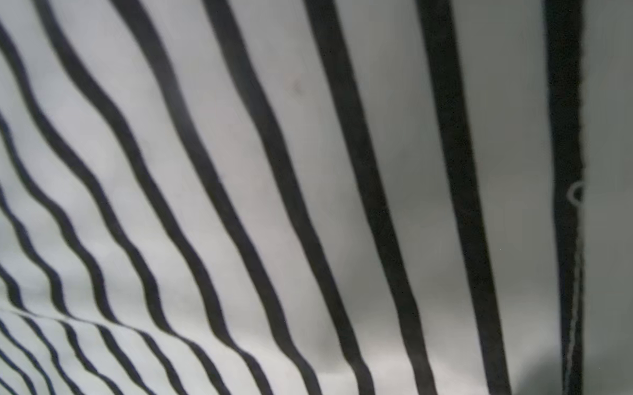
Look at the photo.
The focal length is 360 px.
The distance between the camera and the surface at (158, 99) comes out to 3.5 inches.
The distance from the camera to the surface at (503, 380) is 3.1 inches.
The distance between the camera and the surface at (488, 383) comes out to 3.2 inches.
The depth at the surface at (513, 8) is 2.0 inches.
